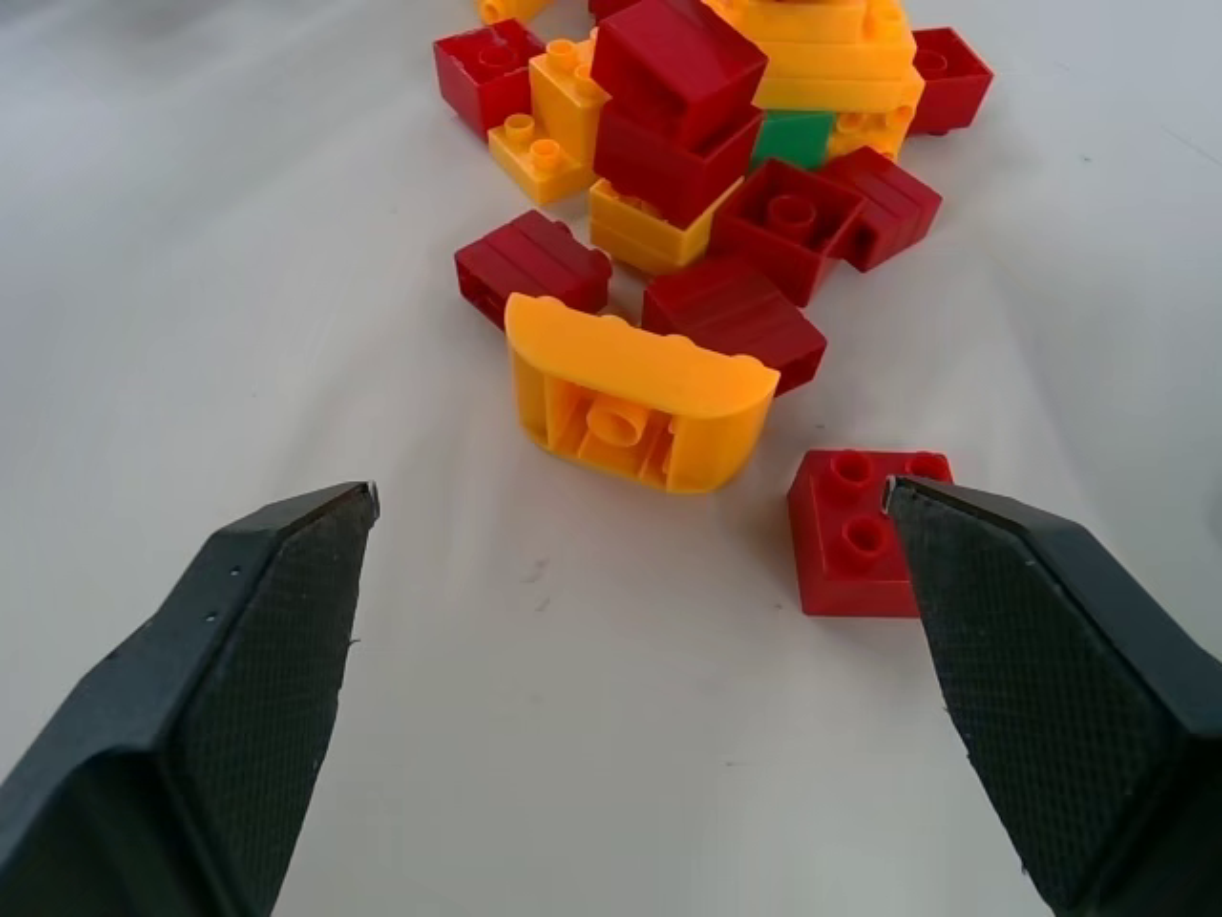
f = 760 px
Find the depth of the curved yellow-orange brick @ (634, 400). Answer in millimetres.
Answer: 149 millimetres
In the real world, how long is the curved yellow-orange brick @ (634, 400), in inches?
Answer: 2.1 inches
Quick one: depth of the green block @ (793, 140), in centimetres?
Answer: 20.8 centimetres
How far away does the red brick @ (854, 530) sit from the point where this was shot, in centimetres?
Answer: 14.9 centimetres
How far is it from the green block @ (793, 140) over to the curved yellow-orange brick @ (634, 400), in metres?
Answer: 0.107 metres
